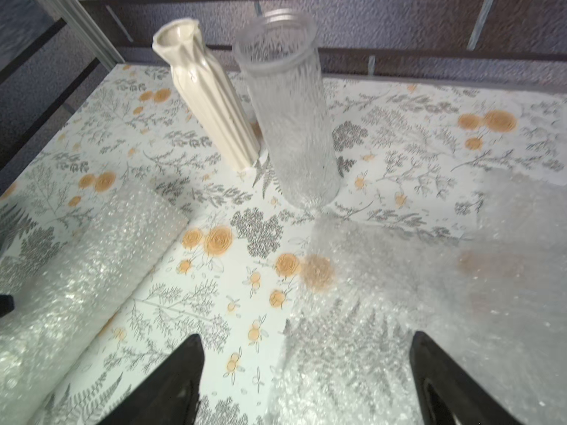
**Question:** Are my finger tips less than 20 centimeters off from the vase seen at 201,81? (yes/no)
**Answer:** no

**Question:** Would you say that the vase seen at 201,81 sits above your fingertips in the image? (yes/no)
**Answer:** yes

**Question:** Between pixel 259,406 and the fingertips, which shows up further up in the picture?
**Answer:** the fingertips

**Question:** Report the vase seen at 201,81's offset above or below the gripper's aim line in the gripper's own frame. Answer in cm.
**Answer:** 8.0 up

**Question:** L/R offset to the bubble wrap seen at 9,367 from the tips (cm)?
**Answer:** 28.8 to the left

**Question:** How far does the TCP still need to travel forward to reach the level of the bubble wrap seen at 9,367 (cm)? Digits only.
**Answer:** 8.5

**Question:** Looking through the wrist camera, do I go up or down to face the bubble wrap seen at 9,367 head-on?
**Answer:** down

